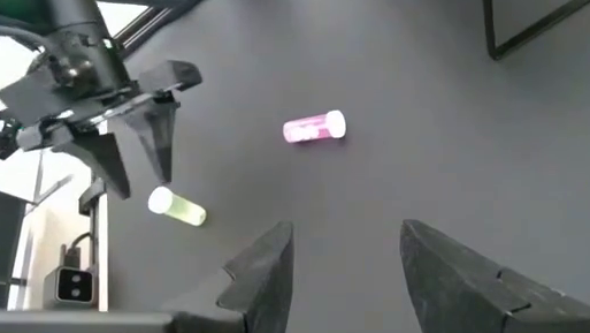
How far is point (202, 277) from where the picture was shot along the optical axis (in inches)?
15.67

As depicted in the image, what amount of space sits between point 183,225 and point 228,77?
21.1 cm

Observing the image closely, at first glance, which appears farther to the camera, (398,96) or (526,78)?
(398,96)

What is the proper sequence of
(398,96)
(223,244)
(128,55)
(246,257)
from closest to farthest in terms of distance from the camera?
(246,257), (398,96), (223,244), (128,55)

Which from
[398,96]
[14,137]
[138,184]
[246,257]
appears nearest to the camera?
[246,257]

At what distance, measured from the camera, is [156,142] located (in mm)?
347

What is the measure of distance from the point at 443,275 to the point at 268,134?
1.217 feet

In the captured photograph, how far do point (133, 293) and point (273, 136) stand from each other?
244 millimetres

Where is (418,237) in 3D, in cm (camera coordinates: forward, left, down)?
(8.9, -3.0, 1.7)

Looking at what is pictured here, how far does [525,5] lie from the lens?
0.341 meters

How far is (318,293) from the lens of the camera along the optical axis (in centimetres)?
32.6

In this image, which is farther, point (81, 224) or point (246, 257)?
point (81, 224)

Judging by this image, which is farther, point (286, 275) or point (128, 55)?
point (128, 55)

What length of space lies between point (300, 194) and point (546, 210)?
0.700ft

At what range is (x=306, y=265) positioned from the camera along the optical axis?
0.343m

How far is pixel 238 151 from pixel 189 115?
0.126m

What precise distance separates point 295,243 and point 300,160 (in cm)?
8.9

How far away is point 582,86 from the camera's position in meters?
0.286

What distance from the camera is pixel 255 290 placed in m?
0.064

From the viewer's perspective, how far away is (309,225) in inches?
14.14

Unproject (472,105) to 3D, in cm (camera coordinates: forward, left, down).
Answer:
(32.7, -15.9, -5.5)

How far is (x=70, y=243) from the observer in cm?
50.9

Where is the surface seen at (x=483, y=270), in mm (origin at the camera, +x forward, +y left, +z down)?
(70, -37, 20)
